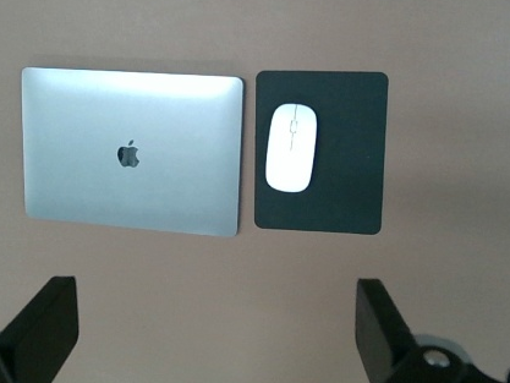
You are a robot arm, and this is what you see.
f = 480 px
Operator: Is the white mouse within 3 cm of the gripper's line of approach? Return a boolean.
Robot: false
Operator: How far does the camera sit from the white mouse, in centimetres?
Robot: Depth: 59.7 cm.
